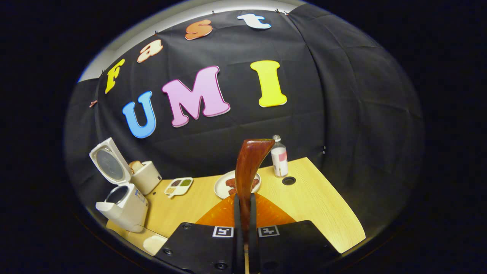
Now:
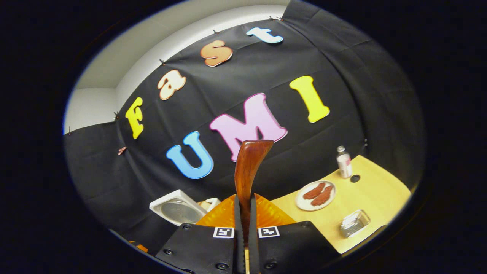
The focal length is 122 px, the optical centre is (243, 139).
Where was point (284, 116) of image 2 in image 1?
[232, 93]
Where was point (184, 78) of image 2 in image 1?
[161, 46]
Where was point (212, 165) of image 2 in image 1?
[154, 126]
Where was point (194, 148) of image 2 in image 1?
[144, 107]
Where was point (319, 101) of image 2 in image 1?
[277, 88]
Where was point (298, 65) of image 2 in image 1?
[271, 51]
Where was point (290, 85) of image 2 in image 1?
[251, 65]
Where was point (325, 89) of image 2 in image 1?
[290, 79]
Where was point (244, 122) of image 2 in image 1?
[191, 90]
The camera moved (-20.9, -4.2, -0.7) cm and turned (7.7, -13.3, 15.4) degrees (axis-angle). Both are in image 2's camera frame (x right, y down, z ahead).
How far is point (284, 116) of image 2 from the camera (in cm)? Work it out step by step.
In image 1: (232, 93)
Lens distortion: too large to triangulate
Depth ≈ 63.0 cm
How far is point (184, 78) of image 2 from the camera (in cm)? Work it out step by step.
In image 1: (161, 46)
Lens distortion: too large to triangulate
Depth ≈ 68.9 cm
